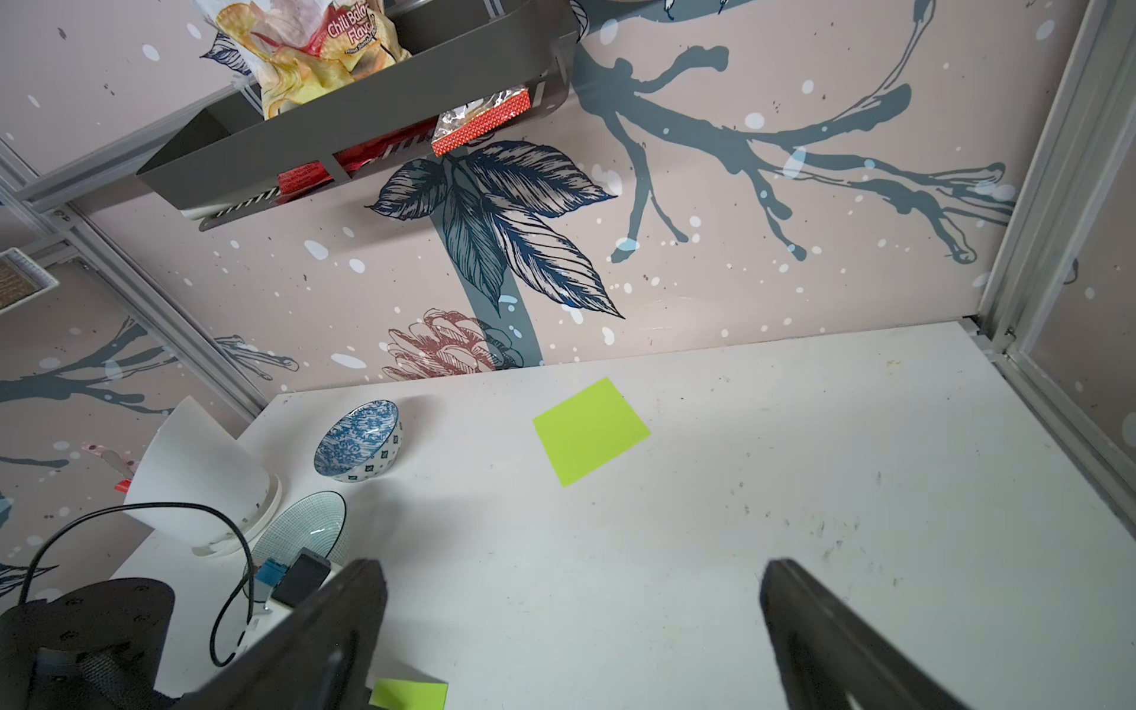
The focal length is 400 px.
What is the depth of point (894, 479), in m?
0.356
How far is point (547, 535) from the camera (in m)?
0.413
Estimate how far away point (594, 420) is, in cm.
50.7
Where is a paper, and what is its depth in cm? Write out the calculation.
Pixel: (593, 425)
Edge pixels: (547, 454), (630, 407)
Size in the image = √((630 − 547)² + (454 − 407)²) = 95 px
True size ≈ 11.8 cm
Depth = focal length × true size / size in the image = 400 × 11.8 / 95 = 49.7 cm
